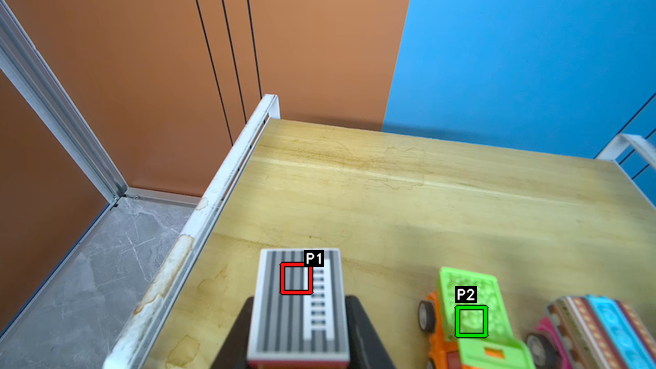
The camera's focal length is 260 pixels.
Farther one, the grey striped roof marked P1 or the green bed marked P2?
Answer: The green bed
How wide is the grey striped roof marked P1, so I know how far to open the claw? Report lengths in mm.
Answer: 25 millimetres
